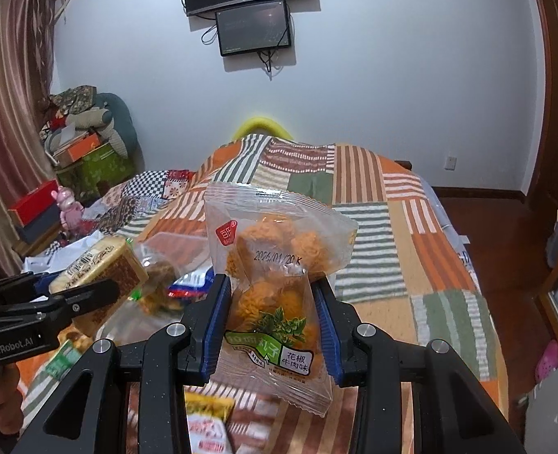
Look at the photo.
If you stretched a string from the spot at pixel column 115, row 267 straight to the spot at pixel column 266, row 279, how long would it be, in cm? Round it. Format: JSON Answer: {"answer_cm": 12}
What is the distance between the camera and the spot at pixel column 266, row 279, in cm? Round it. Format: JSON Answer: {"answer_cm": 10}
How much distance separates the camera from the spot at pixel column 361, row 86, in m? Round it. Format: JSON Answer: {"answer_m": 1.21}
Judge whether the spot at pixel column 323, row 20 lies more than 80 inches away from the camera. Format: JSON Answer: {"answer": false}
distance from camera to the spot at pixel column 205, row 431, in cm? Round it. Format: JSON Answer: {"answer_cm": 15}
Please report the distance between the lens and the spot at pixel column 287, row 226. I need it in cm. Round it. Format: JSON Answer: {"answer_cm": 10}
